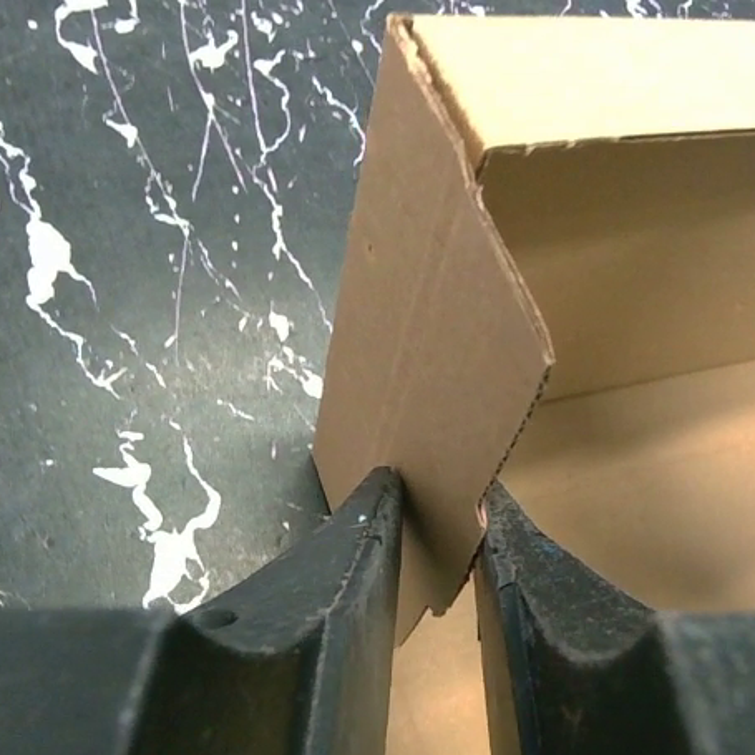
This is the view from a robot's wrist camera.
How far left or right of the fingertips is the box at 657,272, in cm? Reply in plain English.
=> Compared with the fingertips, the box at 657,272 sits off to the side by 5.9 cm right.
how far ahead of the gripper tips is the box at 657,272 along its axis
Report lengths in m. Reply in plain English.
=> Along the gripper's pointing direction, the box at 657,272 lies ahead of the fingertips by 0.069 m.
